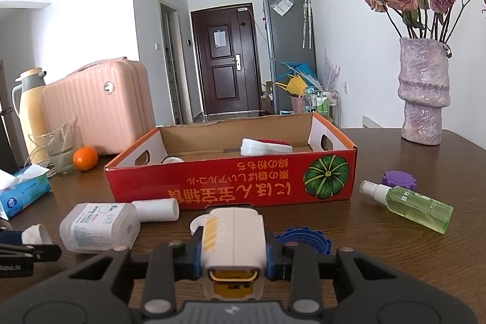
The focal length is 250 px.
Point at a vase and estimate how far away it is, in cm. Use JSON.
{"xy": [423, 93], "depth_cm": 41.0}
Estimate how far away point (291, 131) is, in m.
0.50
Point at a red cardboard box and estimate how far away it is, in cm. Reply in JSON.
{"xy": [232, 180], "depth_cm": 30.3}
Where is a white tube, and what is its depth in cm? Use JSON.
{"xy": [157, 210], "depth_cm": 29.8}
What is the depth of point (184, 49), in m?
3.94
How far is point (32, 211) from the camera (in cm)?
36.8
